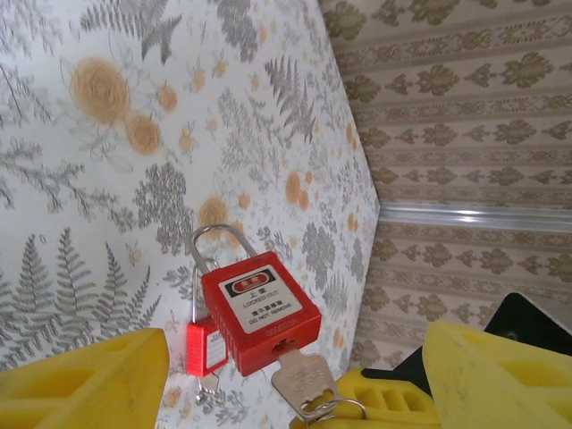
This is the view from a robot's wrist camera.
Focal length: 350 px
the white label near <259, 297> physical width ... 1.0 inches
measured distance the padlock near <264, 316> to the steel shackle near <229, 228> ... 8.3 inches
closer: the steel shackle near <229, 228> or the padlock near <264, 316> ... the padlock
